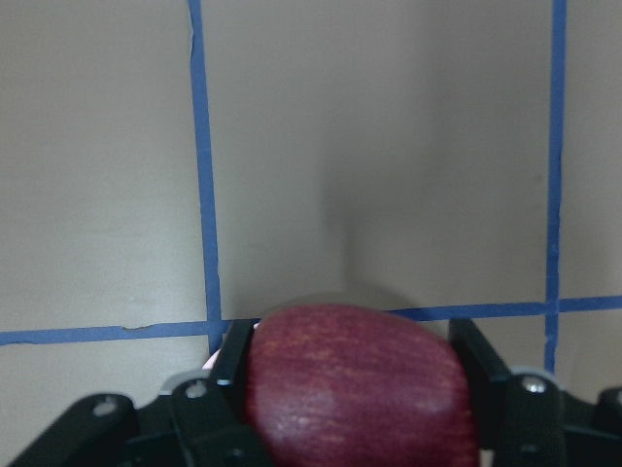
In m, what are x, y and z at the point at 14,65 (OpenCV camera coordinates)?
(-0.197, -0.107, 0.292)

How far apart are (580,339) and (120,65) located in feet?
1.22

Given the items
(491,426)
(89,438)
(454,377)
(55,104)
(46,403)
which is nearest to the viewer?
(89,438)

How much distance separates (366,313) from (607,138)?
25.4cm

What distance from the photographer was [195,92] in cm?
29.9

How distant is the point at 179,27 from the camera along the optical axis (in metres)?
0.29

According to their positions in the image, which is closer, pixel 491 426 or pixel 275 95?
pixel 491 426

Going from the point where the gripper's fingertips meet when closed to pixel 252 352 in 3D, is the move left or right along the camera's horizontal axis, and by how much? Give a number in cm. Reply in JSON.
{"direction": "left", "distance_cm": 3.3}

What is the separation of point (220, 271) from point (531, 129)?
0.23m

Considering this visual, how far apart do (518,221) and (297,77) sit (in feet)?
0.59

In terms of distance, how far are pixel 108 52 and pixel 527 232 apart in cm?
30.7

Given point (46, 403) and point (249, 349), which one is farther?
point (46, 403)

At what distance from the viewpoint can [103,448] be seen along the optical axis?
0.305ft

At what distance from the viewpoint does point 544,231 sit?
0.32 m

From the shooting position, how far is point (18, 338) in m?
0.31

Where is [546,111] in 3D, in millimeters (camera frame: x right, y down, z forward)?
(156, -82, 311)

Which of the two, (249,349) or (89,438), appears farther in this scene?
(249,349)

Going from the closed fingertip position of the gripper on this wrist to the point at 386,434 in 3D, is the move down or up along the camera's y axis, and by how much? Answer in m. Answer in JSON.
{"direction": "down", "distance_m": 0.019}

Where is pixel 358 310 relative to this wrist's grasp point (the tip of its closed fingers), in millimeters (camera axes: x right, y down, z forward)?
(3, -10, 9)

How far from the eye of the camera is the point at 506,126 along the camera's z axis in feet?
1.02

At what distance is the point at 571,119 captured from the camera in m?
0.31

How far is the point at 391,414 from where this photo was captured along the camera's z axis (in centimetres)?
13.2

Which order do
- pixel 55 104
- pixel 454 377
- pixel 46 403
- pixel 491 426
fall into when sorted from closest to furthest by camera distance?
pixel 491 426, pixel 454 377, pixel 55 104, pixel 46 403

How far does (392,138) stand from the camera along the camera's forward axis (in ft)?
1.01

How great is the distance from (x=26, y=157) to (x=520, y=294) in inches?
13.77

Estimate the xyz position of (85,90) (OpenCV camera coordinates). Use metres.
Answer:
(-0.152, -0.092, 0.295)

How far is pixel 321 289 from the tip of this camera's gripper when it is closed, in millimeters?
158
